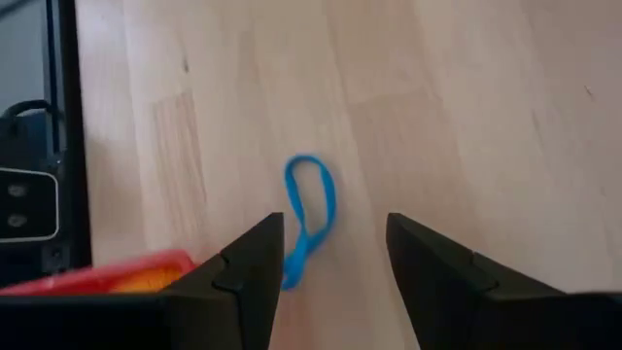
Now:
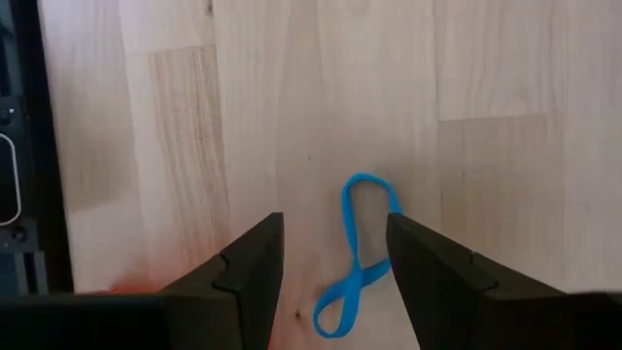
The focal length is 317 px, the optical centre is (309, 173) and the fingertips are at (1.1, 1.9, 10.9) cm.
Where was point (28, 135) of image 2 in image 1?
[68, 173]
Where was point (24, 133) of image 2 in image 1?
[65, 173]
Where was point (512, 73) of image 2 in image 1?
[395, 65]
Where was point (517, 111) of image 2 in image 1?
[405, 90]
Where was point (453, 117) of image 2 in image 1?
[359, 101]
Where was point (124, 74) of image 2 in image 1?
[133, 121]
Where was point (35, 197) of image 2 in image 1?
[70, 222]
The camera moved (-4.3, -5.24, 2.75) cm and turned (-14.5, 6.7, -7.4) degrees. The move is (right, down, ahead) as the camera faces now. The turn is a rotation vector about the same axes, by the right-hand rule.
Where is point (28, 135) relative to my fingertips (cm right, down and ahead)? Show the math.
In image 1: (68, 173)
Lens distortion: small
Without the rotation = (68, 173) rotated by (14.5, -6.7, 7.4) degrees = (-3, 47)
Parallax in y = 47 - 135 = -88 px
Pixels from centre = 47 - 173 = -126 px
Depth = (focal length · move down - pixels from centre · move ahead) / parallax = (317 · (-5.24) - (-126) · 2.75) / (-88) = (-1661.08 - (-346.5)) / (-88) = -1314.58 / (-88) = 14.9 cm
Right of the camera ≈ -13.4 cm
Down from the camera ≈ -1.8 cm
Offset = (right, down, depth) - fingertips = (-13.4, -1.8, 14.9) - (1.1, 1.9, 10.9) = (-14.5, -3.7, 4.0) cm
Between the fingers? no
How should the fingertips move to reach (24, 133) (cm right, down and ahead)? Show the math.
In image 1: (65, 173)
Lens distortion: small
Without the rotation = (65, 173) rotated by (14.5, -6.7, 7.4) degrees = (-7, 47)
Parallax in y = 47 - 133 = -86 px
Pixels from centre = 47 - 173 = -126 px
Depth = (focal length · move down - pixels from centre · move ahead) / parallax = (317 · (-5.24) - (-126) · 2.75) / (-86) = (-1661.08 - (-346.5)) / (-86) = -1314.58 / (-86) = 15.3 cm
Right of the camera = (x - centre x) · depth / focal length = (24 - 309) · 15.3 / 317 = -13.8 cm
Down from the camera = (y - centre y) · depth / focal length = (133 - 173) · 15.3 / 317 = -1.9 cm
Offset = (right, down, depth) - fingertips = (-13.8, -1.9, 15.3) - (1.1, 1.9, 10.9) = (-14.9, -3.8, 4.4) cm
Between the fingers? no
